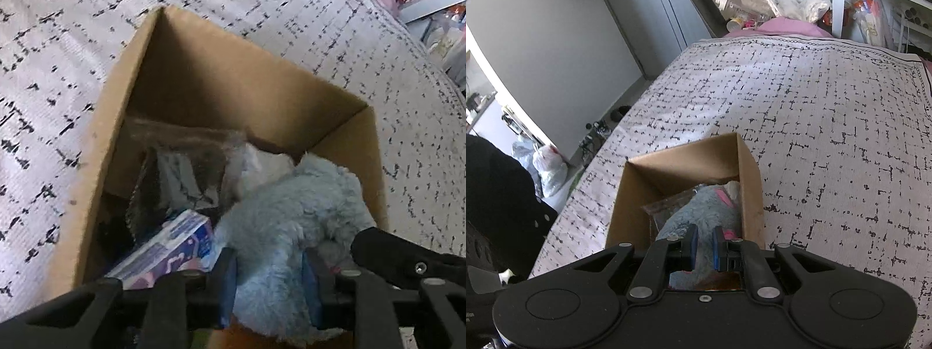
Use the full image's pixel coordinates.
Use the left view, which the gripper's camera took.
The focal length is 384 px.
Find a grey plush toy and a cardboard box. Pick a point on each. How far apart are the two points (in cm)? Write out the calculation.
Grey plush toy: pixel (291, 223), depth ≈ 14.7 cm
Cardboard box: pixel (240, 90), depth ≈ 23.9 cm
Difference across the image ≈ 7.5 cm
Depth difference = 23.9 − 14.7 = 9.2 cm
Straight-line distance = √(difference across the image² + depth difference²) = √(7.5² + 9.2²) = 11.9 cm
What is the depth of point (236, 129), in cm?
26.9
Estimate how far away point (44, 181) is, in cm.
20.0
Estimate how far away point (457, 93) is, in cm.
71.8
